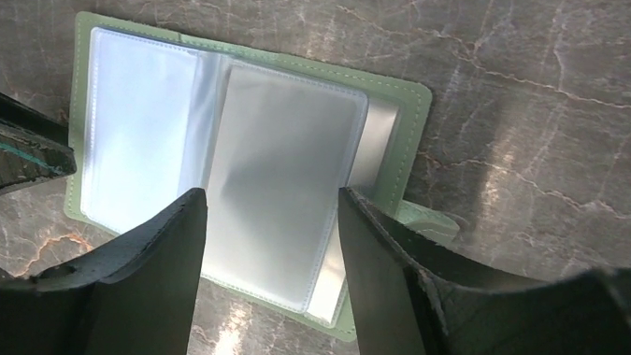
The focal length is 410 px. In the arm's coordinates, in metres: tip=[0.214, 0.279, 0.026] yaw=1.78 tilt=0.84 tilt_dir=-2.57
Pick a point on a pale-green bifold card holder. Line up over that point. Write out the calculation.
Pale-green bifold card holder: at (265, 127)
Where the gripper would land: (286, 188)
Gap right in the picture ~ -0.008 m
Gap up in the picture ~ 0.024 m
Picture right, in the arm's axes = (cos(yaw), sin(yaw)) = (cos(1.78), sin(1.78)) = (-0.208, 0.978)
Picture up, in the arm's axes = (-sin(yaw), cos(yaw)) = (-0.978, -0.208)
Move = gap right * picture right + gap up * picture up = -0.008 * (-0.208, 0.978) + 0.024 * (-0.978, -0.208) = (-0.022, -0.013) m
Target = tip + move = (0.214, 0.279) + (-0.022, -0.013) = (0.192, 0.266) m
Distance to move = sqrt((-0.022)**2 + (-0.013)**2) = 0.026 m
Lined up already (within 0.02 m)? 0.026 >= 0.02, so no
